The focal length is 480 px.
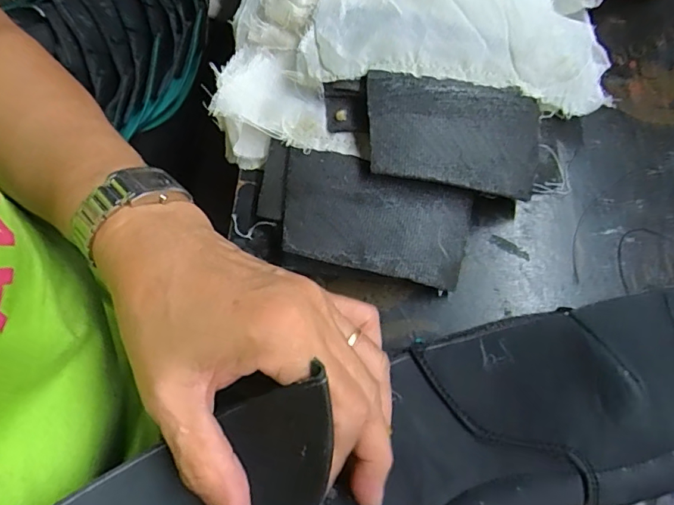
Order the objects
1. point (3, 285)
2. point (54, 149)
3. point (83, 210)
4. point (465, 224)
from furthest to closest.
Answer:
point (465, 224), point (54, 149), point (83, 210), point (3, 285)

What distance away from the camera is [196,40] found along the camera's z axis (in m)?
0.579

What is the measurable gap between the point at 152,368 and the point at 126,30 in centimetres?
45.9

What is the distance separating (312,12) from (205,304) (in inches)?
8.53

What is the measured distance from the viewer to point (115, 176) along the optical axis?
0.726 feet

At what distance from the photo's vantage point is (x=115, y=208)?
214 mm

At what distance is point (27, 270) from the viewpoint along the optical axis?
0.204 meters

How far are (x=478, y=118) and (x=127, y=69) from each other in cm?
40.1

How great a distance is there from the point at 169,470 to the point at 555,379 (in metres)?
0.165

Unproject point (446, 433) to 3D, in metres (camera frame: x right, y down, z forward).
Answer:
(0.050, 0.082, 0.215)

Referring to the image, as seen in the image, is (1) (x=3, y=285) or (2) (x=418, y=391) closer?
(1) (x=3, y=285)

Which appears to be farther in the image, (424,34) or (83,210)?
(424,34)

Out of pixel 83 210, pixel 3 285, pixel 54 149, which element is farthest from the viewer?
pixel 54 149

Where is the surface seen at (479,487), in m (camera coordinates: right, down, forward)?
(0.060, 0.099, 0.201)

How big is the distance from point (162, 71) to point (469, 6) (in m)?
0.389

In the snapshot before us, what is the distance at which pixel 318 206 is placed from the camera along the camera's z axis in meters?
0.273

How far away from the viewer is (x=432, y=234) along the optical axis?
0.268m

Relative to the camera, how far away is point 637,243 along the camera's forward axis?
0.286 meters

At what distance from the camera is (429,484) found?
207 mm

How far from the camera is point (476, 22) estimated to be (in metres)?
0.287

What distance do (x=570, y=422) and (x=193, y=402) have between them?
0.151 m

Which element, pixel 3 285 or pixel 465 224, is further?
pixel 465 224

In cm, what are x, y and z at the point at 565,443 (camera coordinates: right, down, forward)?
(9.3, 7.8, 19.4)
